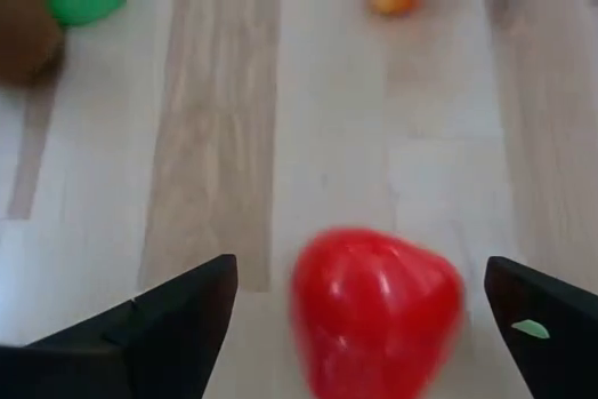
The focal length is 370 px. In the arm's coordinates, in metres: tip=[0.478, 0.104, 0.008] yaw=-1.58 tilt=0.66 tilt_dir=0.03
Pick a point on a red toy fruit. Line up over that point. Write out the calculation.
Red toy fruit: at (376, 314)
Spot straight below the gripper: (363, 271)
Gap right in the picture ≈ 0.003 m
Gap up in the picture ≈ -0.013 m
Picture right, in the arm's axes = (cos(yaw), sin(yaw)) = (cos(-1.58), sin(-1.58)) = (-0.009, -1.000)
Picture up, in the arm's axes = (-sin(yaw), cos(yaw)) = (1.000, -0.009)
Move = gap right × picture right + gap up × picture up = 0.003 × (-0.009, -1.000) + (-0.013) × (1.000, -0.009) = (-0.013, -0.003) m
Goal = tip + move = (0.478, 0.104) + (-0.013, -0.003) = (0.465, 0.101) m
Length of the move = √((-0.013)² + (-0.003)²) = 0.013 m
Lined up to begin with (within 0.02 m)? 0.013 < 0.02, so yes
